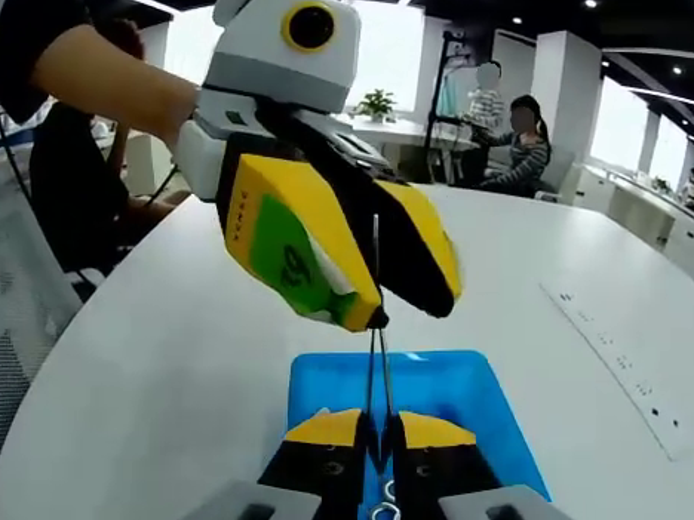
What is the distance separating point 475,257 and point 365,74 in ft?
13.684

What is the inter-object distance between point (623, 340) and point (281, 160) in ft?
1.332

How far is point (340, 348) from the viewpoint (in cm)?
25.6

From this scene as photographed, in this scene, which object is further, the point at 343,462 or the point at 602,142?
the point at 602,142

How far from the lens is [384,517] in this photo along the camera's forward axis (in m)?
0.129

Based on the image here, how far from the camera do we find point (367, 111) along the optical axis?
9.676 feet

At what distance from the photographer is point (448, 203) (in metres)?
0.631

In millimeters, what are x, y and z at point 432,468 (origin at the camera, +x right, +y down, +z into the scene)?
(21, 56, 68)

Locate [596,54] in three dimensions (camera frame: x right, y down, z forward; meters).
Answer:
(3.219, -2.877, 2.488)

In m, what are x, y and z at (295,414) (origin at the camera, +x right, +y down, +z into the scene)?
(-0.030, 0.083, 0.154)

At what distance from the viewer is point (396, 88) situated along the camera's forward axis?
12.585 feet

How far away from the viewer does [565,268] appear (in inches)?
16.11

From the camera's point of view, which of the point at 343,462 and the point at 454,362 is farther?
the point at 454,362

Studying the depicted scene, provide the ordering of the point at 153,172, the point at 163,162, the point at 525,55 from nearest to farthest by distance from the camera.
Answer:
the point at 153,172 < the point at 163,162 < the point at 525,55

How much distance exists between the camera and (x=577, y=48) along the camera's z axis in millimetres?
2507

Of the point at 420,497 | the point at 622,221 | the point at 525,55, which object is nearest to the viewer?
the point at 420,497

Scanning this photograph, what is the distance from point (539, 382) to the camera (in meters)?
0.218

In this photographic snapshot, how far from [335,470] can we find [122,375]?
23.2 centimetres

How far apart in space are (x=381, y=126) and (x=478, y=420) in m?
2.562

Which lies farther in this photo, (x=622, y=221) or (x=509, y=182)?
(x=622, y=221)

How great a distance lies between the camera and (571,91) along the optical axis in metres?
2.814

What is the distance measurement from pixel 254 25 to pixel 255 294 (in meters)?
0.255

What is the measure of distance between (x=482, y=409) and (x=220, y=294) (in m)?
0.268
